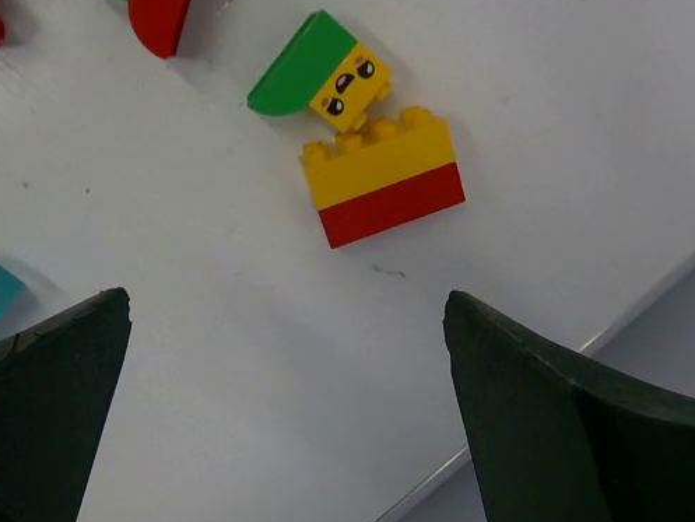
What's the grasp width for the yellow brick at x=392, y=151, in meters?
0.028 m
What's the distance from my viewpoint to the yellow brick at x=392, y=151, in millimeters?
233 mm
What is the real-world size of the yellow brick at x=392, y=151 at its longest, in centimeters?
6.3 cm
